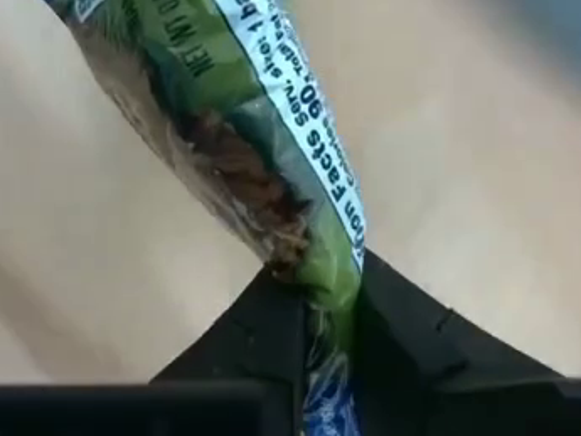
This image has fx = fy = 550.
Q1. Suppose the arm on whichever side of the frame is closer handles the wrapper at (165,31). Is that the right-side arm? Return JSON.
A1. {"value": "no"}

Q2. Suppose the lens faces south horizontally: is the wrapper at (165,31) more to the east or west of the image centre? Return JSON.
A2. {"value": "east"}

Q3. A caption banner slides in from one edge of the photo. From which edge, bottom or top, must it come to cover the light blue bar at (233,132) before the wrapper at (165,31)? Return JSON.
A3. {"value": "bottom"}

